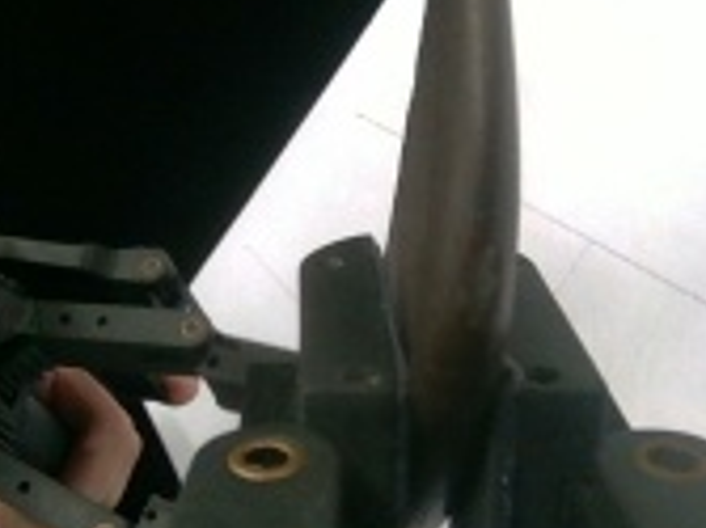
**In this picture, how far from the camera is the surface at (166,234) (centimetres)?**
116.3

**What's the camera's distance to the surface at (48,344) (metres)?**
0.231

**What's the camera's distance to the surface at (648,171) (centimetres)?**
31.7

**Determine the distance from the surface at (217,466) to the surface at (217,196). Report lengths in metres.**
1.113

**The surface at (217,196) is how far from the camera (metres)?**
1.169

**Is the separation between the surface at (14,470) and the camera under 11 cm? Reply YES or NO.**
NO

